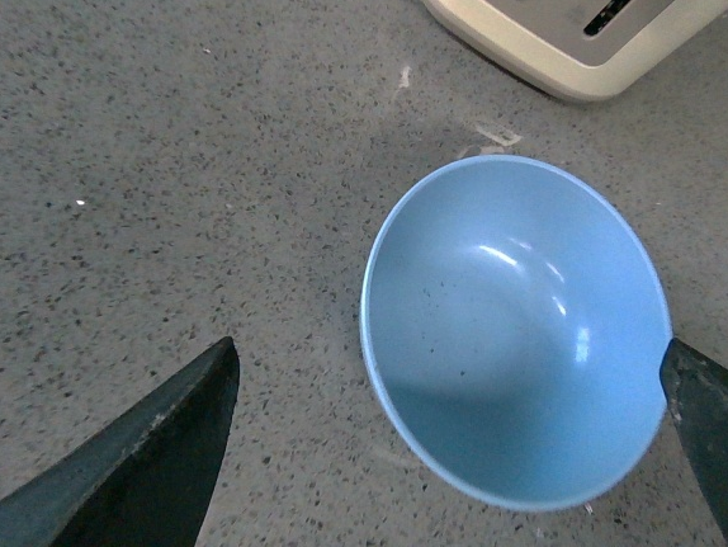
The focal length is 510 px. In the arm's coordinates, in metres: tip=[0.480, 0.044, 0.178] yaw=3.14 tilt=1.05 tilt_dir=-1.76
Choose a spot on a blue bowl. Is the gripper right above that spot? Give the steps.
Blue bowl: at (518, 328)
Going straight down, the gripper lands at: (318, 439)
Offset right in the image ≈ 0.091 m
Offset up in the image ≈ 0.055 m
Image right, in the arm's axes = (cos(yaw), sin(yaw)) = (cos(3.14), sin(3.14)) = (-1.000, 0.002)
Image up, in the arm's axes = (-sin(yaw), cos(yaw)) = (-0.002, -1.000)
Move = offset right * image right + offset up * image up = 0.091 * (-1.000, 0.002) + 0.055 * (-0.002, -1.000) = (-0.091, -0.055) m
Target = tip + move = (0.480, 0.044) + (-0.091, -0.055) = (0.389, -0.011) m
Length of the move = sqrt((-0.091)^2 + (-0.055)^2) = 0.106 m
Lined up (within 0.02 m)? 0.106 >= 0.02, so no
